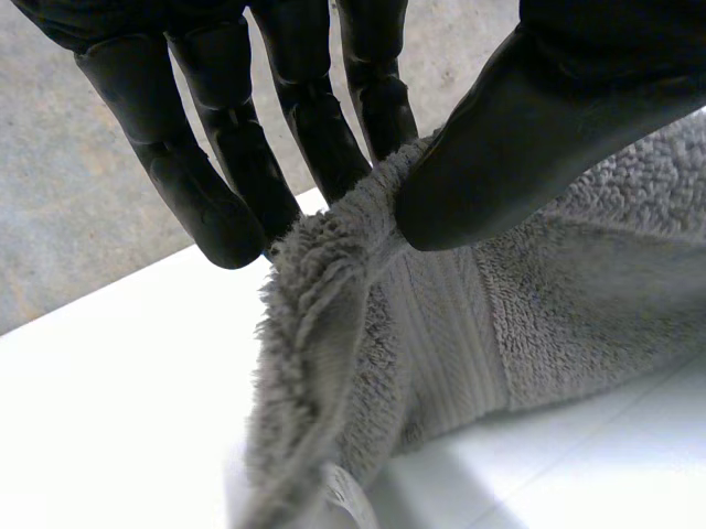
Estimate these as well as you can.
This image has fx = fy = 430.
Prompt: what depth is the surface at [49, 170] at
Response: 52.5 centimetres

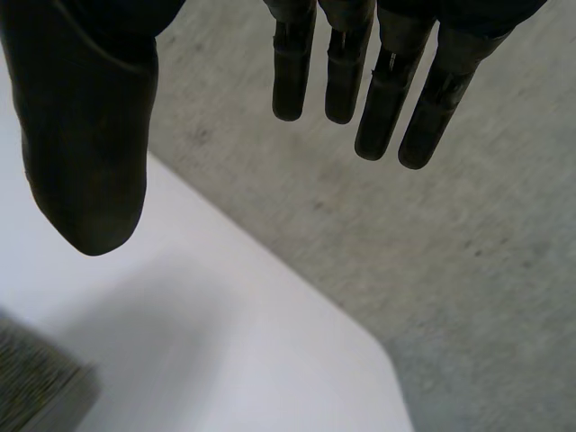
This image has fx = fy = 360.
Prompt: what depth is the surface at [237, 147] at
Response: 52.8 centimetres

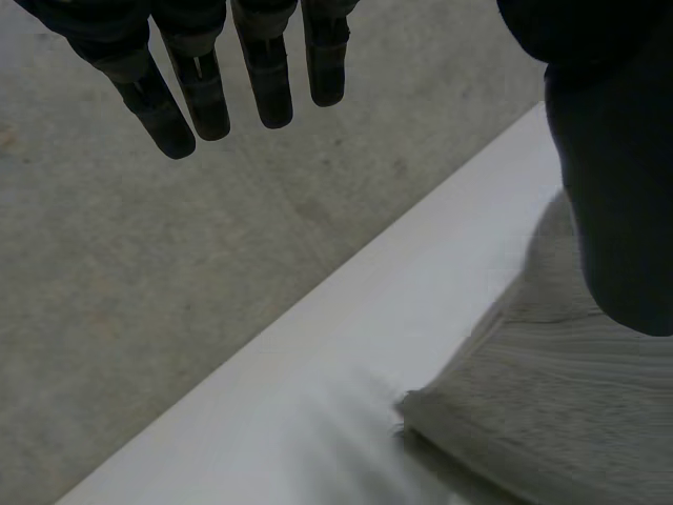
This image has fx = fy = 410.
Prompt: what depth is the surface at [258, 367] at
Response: 55.4 centimetres

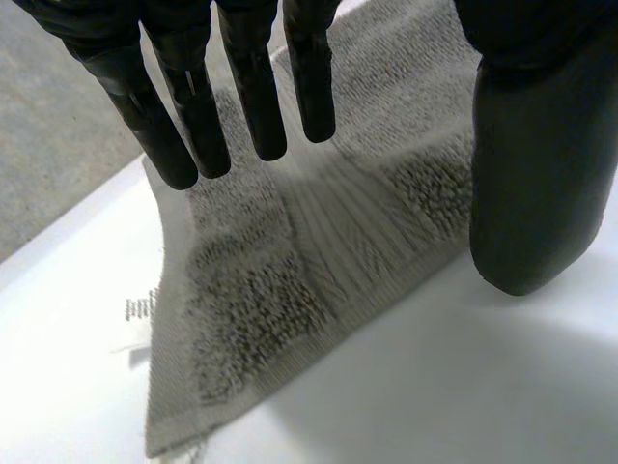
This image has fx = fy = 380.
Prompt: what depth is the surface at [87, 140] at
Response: 51.3 centimetres

